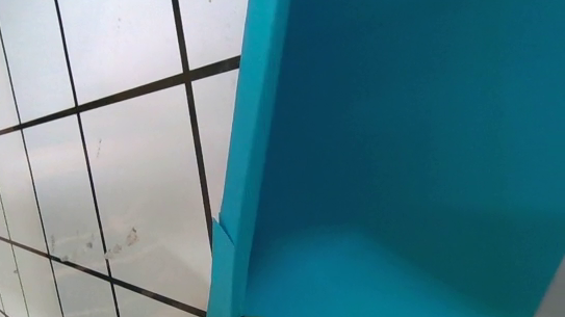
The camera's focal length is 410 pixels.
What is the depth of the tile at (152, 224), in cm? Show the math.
Real size ≈ 9.4 cm
Edges: (132, 99), (164, 294)
Size in pixels = √((164 - 132)² + (294 - 99)²) = 198 px
Distance = focal length · real size / size in pixels = 410 · 9.4 / 198 = 19.5 cm
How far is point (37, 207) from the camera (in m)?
0.310
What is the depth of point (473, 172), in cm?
8.7
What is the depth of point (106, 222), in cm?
23.1
